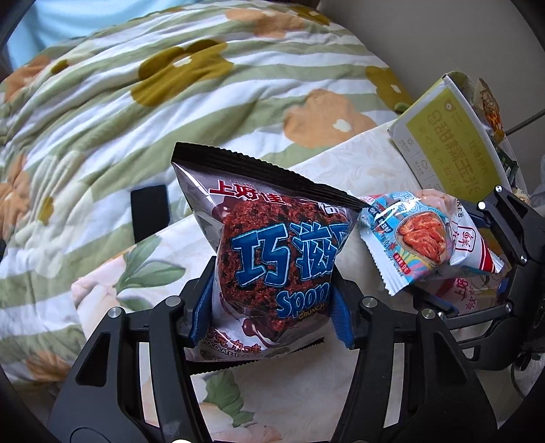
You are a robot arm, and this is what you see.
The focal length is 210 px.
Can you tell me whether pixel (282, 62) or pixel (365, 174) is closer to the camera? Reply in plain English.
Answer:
Of pixel (282, 62) and pixel (365, 174), the lower depth value goes to pixel (365, 174).
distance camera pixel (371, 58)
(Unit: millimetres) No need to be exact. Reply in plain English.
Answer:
Pixel (371, 58) lies at roughly 647 millimeters from the camera.
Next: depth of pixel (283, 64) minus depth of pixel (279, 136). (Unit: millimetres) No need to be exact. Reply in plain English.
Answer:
Pixel (283, 64) is more remote from the camera than pixel (279, 136) by 78 millimeters.
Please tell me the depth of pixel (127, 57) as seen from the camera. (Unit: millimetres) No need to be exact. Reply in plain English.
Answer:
Along the camera's viewing axis, pixel (127, 57) is 359 millimeters out.
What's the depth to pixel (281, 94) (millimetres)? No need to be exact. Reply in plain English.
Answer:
In this image, the depth of pixel (281, 94) is roughly 448 millimeters.
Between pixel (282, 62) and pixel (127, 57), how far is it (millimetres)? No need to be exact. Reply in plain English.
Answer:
A string stretched from pixel (127, 57) to pixel (282, 62) would measure 454 millimeters.
